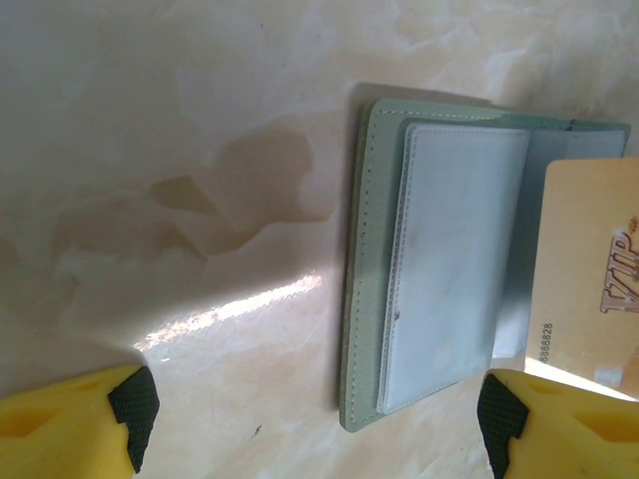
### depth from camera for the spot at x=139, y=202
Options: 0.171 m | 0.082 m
0.082 m

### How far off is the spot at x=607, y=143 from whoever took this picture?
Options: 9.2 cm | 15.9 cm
15.9 cm

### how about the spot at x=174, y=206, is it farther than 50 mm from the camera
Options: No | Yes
Yes

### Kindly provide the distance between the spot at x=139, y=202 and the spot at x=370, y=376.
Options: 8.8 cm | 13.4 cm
8.8 cm

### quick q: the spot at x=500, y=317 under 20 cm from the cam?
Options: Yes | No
Yes

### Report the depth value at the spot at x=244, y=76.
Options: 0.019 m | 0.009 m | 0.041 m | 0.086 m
0.086 m

